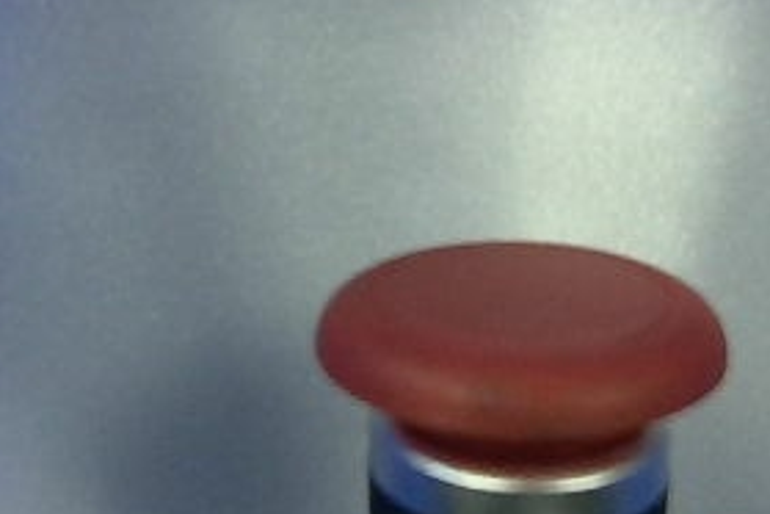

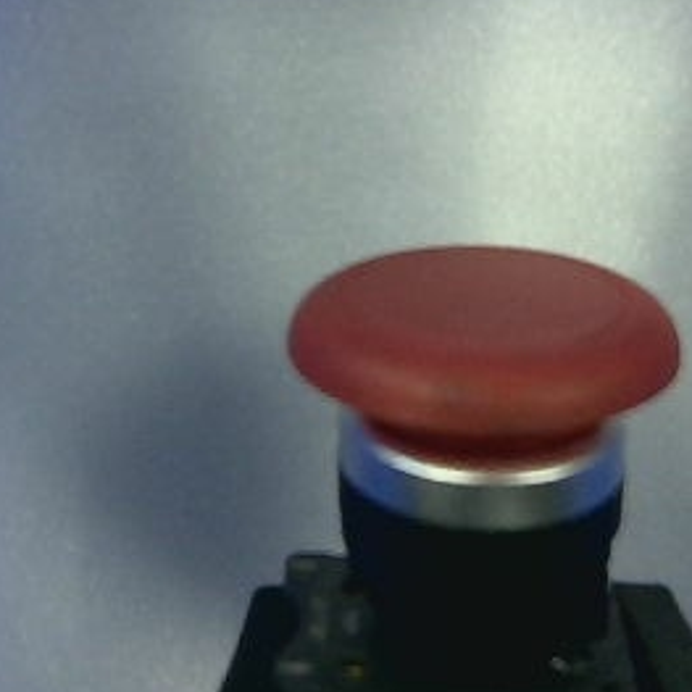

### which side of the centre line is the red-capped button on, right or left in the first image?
right

